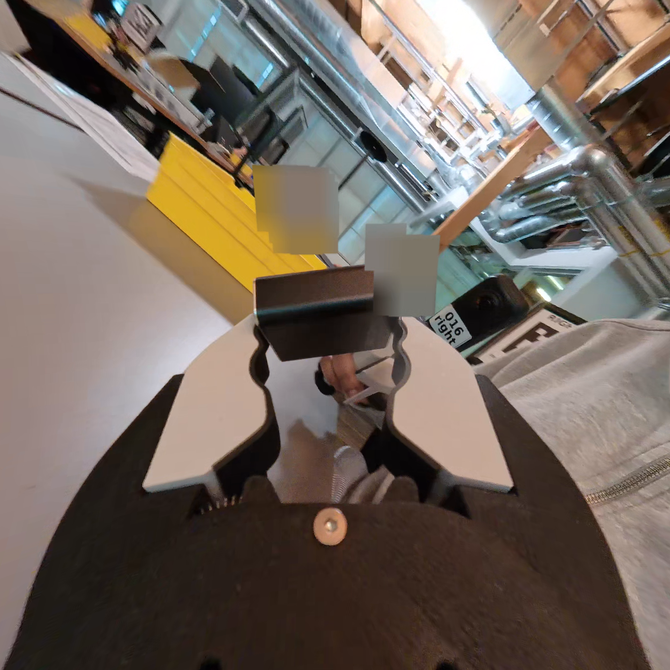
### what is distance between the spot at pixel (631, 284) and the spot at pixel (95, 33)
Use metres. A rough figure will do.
Somewhere around 4.50 meters.

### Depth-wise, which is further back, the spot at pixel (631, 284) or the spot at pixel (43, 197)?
The spot at pixel (631, 284).

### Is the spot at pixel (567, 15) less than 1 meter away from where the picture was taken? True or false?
False

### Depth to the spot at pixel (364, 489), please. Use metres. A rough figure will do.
I'd say 0.28 meters.

